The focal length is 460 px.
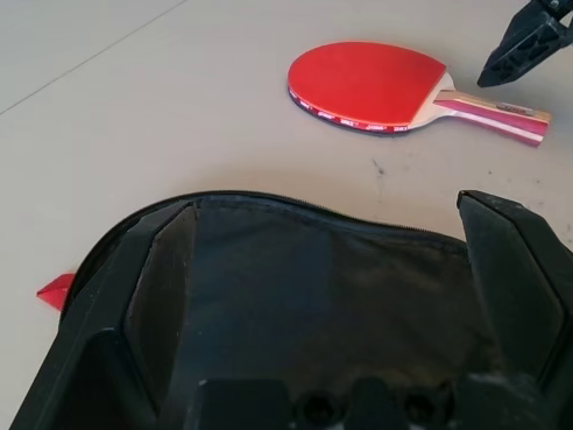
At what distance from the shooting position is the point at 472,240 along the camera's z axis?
11.2cm

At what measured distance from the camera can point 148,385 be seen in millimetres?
86

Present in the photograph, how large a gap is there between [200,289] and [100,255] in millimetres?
70

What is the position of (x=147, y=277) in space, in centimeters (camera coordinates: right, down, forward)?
(-2.7, 1.2, 9.0)

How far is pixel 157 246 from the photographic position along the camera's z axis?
0.320 feet

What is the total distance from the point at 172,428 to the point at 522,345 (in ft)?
0.669

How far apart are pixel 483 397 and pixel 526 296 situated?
33mm

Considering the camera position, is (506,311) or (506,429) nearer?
(506,429)

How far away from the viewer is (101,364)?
7.9 cm

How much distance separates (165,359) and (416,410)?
0.054 metres

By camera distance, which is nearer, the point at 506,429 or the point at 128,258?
the point at 506,429

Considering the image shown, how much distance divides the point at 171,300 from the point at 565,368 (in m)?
0.077

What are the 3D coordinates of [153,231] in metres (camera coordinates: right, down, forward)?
(-0.029, 0.004, 0.101)

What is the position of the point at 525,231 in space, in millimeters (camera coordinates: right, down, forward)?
(48, 3, 92)

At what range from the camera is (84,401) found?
0.074m

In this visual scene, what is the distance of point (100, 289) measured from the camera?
0.281 feet

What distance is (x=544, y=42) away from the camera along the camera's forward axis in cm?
36.5

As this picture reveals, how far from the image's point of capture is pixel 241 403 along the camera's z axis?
63 mm

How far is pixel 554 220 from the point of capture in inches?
13.94
